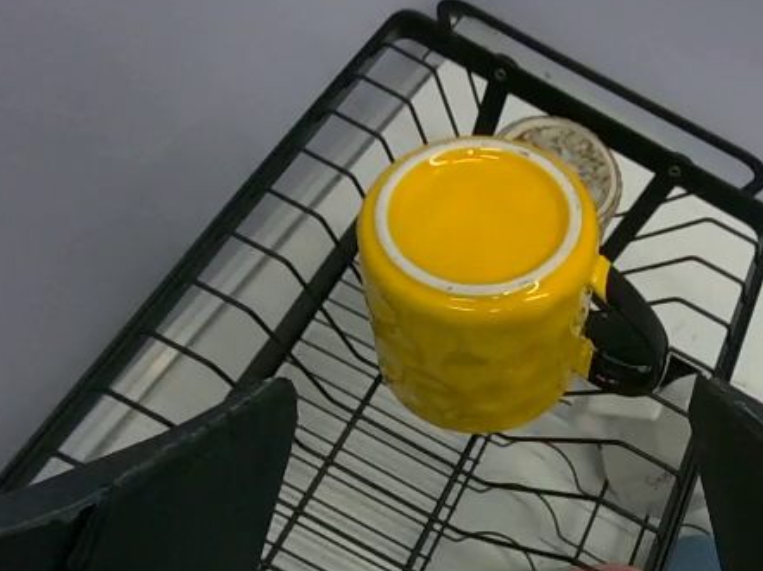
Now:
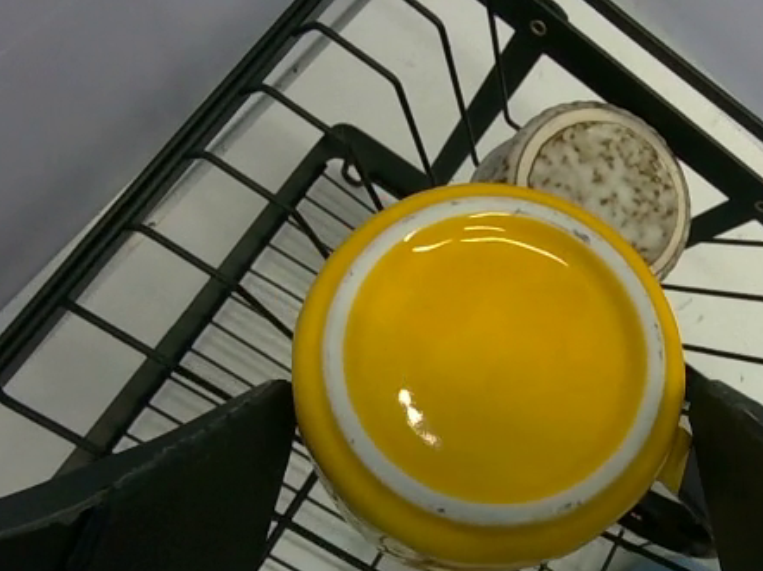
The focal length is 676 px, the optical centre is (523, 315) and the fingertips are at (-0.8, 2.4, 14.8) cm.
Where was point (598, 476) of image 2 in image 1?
[544, 268]
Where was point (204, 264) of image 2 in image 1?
[264, 325]
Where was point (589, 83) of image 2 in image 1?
[542, 108]
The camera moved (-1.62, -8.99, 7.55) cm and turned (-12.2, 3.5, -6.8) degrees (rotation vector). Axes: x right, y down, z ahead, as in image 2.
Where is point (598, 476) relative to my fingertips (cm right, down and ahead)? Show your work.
Same point in image 1: (544, 268)
Lens distortion: small
With the camera's turn undone = (544, 268) rotated by (12.2, -3.5, 6.8) degrees = (517, 120)
Shift in y = 120 - 476 = -356 px
Pixels from centre = 120 - 315 = -195 px
Depth = (focal length * move down - pixels from centre * move ahead) / shift = (676 * (-8.99) - (-195) * 7.55) / (-356) = (-6077.24 - (-1472.25)) / (-356) = -4604.99 / (-356) = 12.9 cm
Right of the camera = (x - centre x) * depth / focal length = (598 - 523) * 12.9 / 676 = 1.4 cm
Down from the camera = (y - centre y) * depth / focal length = (476 - 315) * 12.9 / 676 = 3.1 cm
Offset = (right, down, depth) - fingertips = (1.4, 3.1, 12.9) - (-0.8, 2.4, 14.8) = (2.2, 0.7, -1.9) cm
Would the fingertips close on that exact spot? maybe
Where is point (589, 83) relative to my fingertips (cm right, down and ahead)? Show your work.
Same point in image 1: (542, 108)
Lens distortion: small
With the camera's turn undone = (542, 108) rotated by (12.2, -3.5, 6.8) degrees = (536, -61)
Shift in y = -61 - 83 = -144 px
Pixels from centre = -61 - 315 = -376 px
Depth = (focal length * move down - pixels from centre * move ahead) / shift = (676 * (-8.99) - (-376) * 7.55) / (-144) = (-6077.24 - (-2838.8)) / (-144) = -3238.44 / (-144) = 22.5 cm
Right of the camera = (x - centre x) * depth / focal length = (589 - 523) * 22.5 / 676 = 2.2 cm
Down from the camera = (y - centre y) * depth / focal length = (83 - 315) * 22.5 / 676 = -7.7 cm
Offset = (right, down, depth) - fingertips = (2.2, -7.7, 22.5) - (-0.8, 2.4, 14.8) = (3.0, -10.1, 7.7) cm
Would the fingertips close on that exact spot? no
